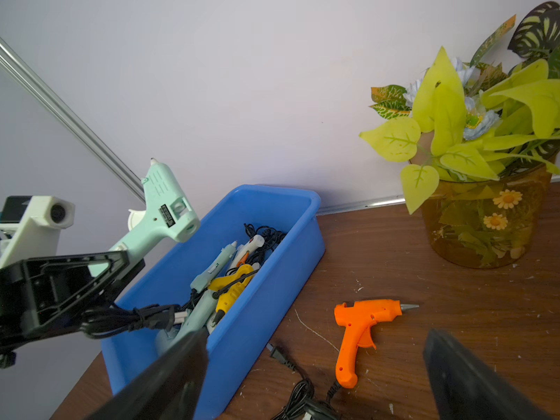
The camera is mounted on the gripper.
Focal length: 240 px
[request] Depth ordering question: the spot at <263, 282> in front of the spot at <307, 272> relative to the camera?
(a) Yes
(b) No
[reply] (a) Yes
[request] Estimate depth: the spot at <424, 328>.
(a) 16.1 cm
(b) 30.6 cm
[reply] (b) 30.6 cm
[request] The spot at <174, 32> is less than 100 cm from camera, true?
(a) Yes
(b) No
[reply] (a) Yes
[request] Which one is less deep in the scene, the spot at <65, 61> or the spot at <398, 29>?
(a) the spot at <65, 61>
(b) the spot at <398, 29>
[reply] (b) the spot at <398, 29>
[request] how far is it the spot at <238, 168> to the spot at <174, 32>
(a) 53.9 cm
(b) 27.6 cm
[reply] (b) 27.6 cm
